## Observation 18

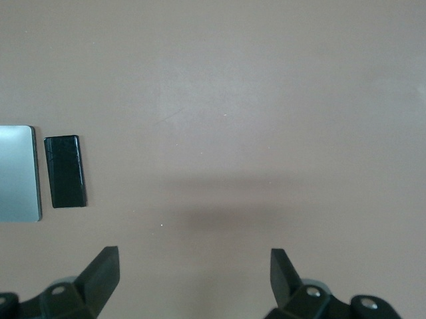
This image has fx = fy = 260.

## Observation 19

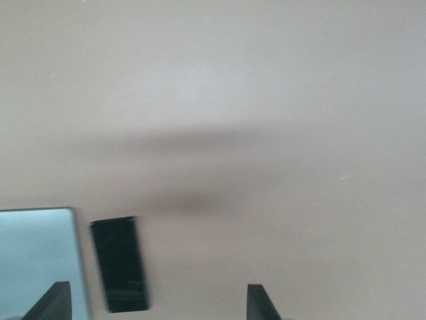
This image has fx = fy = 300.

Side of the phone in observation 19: left.
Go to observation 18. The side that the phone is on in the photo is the left.
